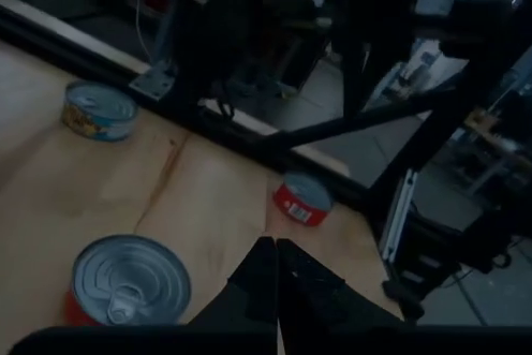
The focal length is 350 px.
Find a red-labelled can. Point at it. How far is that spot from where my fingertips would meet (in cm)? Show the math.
Where the fingertips would meet: pixel (280, 256), depth ≈ 11.0 cm
Red-labelled can: pixel (304, 202), depth ≈ 46.8 cm
Ahead = object depth - fingertip depth = 46.8 - 11.0 = 35.8 cm
Right of the fingertips ≈ 6.5 cm
Down from the fingertips ≈ -1.1 cm
Straight-line distance = √(ahead² + right² + down²) = √(35.8² + 6.5² + (-1.1)²) = 36.4 cm
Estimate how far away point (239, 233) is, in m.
0.41
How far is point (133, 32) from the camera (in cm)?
343.0
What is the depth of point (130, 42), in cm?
320.4
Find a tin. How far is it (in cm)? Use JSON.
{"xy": [99, 112], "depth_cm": 40.5}
